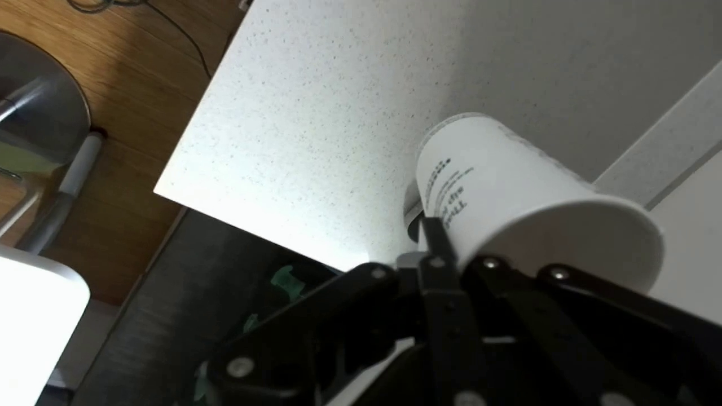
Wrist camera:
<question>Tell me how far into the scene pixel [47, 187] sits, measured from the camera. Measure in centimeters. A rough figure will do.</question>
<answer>147</answer>
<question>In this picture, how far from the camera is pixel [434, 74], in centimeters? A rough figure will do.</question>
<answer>58</answer>
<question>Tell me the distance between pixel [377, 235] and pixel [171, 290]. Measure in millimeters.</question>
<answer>787</answer>
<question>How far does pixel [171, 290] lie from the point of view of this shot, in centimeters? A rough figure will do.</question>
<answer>122</answer>
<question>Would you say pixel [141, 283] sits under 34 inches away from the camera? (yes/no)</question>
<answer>no</answer>
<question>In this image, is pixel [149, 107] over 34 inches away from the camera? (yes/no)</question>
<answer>yes</answer>
